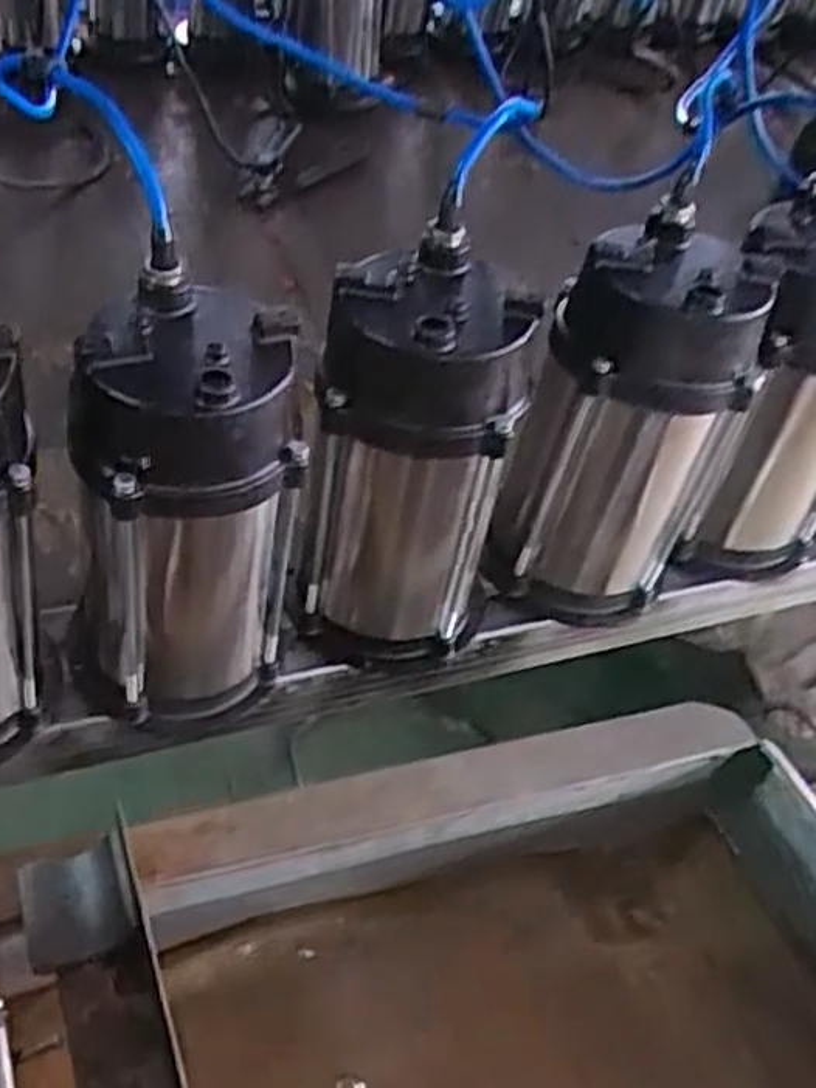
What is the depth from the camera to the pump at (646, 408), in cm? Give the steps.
Edges: (693, 203), (567, 620)
True size across the view ≈ 29.6 cm
Size in pixels = √((693 − 567)² + (620 − 203)²) = 436 px
Focal length ≈ 1040 px
Depth = focal length × true size / size in pixels = 1040 × 29.6 / 436 = 70.6 cm
